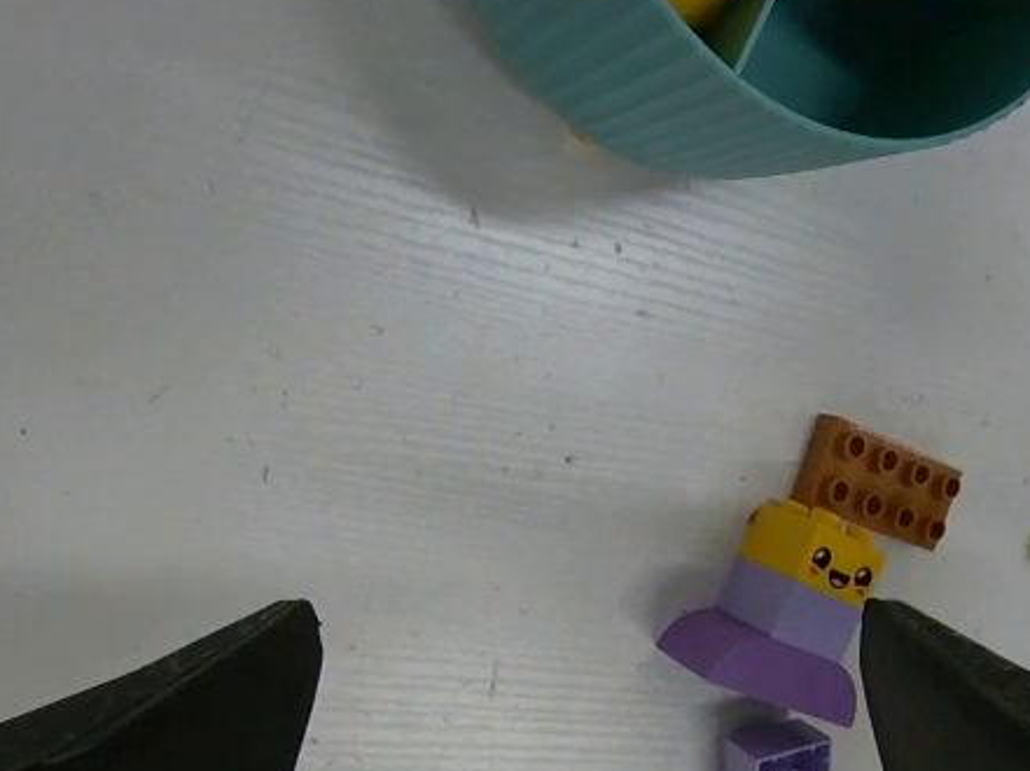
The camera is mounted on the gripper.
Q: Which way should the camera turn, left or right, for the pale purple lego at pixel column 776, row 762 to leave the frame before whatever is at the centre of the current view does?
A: left
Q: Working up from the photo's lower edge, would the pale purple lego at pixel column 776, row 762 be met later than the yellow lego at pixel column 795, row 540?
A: no
